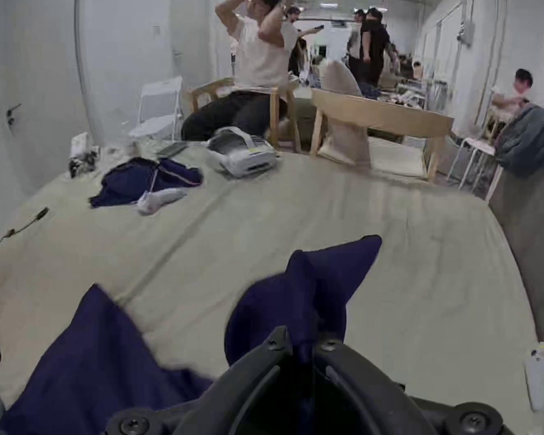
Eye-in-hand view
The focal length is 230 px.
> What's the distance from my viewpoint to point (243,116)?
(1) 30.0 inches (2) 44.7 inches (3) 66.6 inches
(2) 44.7 inches
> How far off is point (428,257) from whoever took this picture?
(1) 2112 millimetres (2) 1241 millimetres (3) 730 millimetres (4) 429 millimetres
(4) 429 millimetres
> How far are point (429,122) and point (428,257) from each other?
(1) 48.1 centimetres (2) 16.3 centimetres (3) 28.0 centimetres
(1) 48.1 centimetres
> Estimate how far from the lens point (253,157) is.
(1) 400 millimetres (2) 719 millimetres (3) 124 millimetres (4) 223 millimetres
(2) 719 millimetres
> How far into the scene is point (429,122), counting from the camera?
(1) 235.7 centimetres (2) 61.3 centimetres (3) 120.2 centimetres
(2) 61.3 centimetres
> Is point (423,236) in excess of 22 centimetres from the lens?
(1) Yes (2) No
(1) Yes
